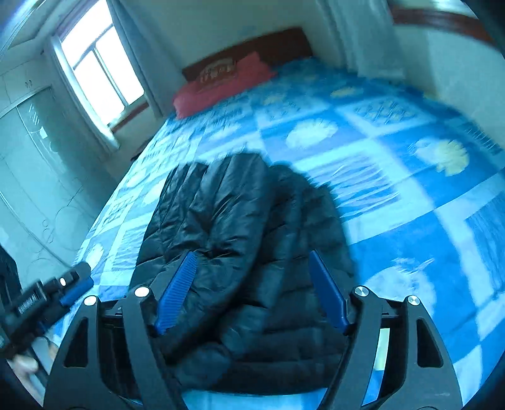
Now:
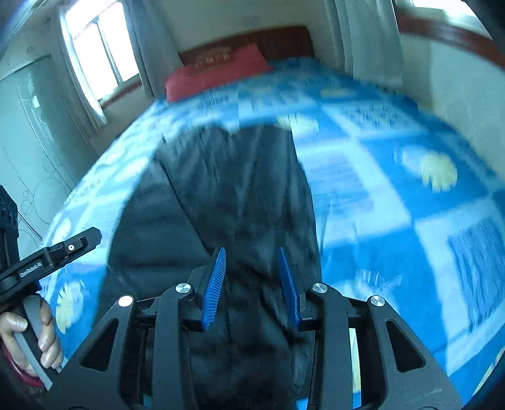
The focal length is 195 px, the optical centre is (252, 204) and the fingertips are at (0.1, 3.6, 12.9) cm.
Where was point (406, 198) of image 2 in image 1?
[426, 186]
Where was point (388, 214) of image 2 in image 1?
[412, 203]
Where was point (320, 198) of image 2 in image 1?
[351, 196]
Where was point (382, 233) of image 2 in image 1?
[410, 221]
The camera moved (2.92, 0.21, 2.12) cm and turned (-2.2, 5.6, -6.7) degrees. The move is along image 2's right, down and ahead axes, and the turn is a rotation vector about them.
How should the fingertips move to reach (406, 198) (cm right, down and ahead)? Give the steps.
Match in image 1: (426, 186)
Lens distortion: too large to triangulate
Estimated depth ≈ 21.9 cm
Right of the camera ≈ 22.7 cm
Down from the camera ≈ -0.8 cm
From the fingertips = (right, down, depth) - fingertips = (22.7, -0.8, 21.9) - (0.1, 3.6, 12.9) = (22.6, -4.4, 9.0) cm
If I closed now, would that point be between the fingertips? no
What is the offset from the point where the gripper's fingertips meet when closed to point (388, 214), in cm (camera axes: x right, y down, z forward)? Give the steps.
Match in image 1: (412, 203)
Lens distortion: too large to triangulate
Estimated depth ≈ 21.5 cm
Right of the camera ≈ 18.2 cm
Down from the camera ≈ 1.3 cm
From the fingertips = (right, down, depth) - fingertips = (18.2, 1.3, 21.5) - (0.1, 3.6, 12.9) = (18.1, -2.3, 8.6) cm
If I closed now, would that point be between the fingertips? no
